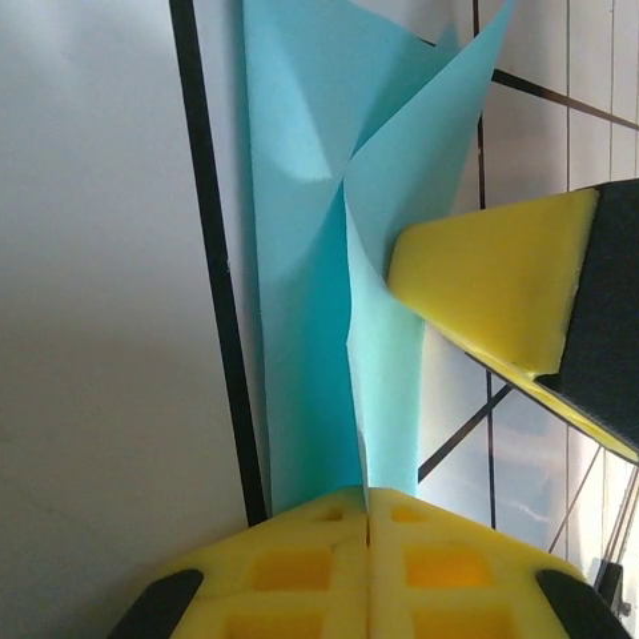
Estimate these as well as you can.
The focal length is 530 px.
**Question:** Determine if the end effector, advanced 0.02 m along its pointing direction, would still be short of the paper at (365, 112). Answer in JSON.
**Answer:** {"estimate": true}

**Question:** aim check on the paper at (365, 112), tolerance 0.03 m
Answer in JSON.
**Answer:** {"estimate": false}

